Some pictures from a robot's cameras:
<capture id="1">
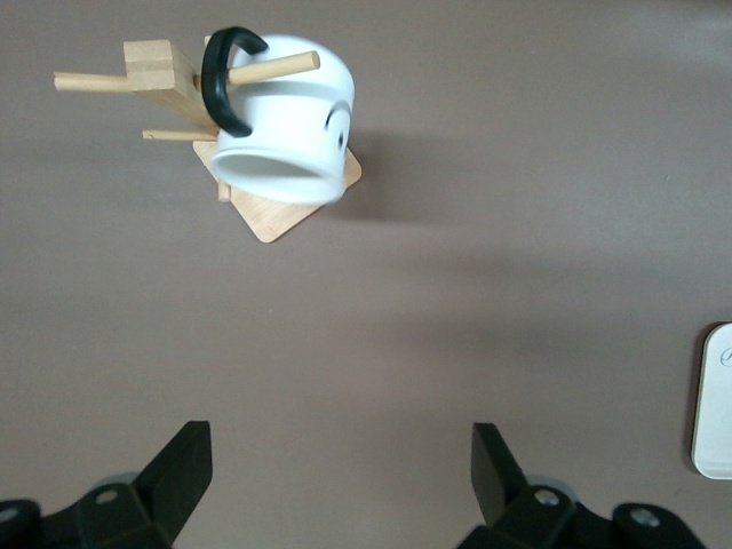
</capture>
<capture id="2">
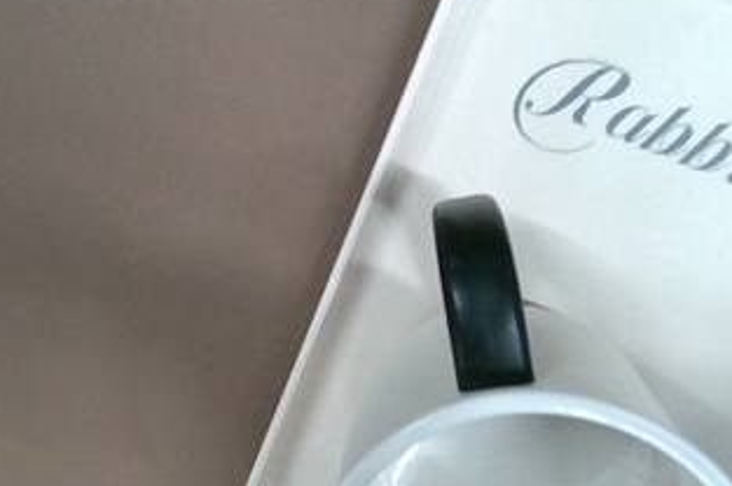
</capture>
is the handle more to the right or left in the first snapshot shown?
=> left
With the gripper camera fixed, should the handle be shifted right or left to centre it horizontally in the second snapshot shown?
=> left
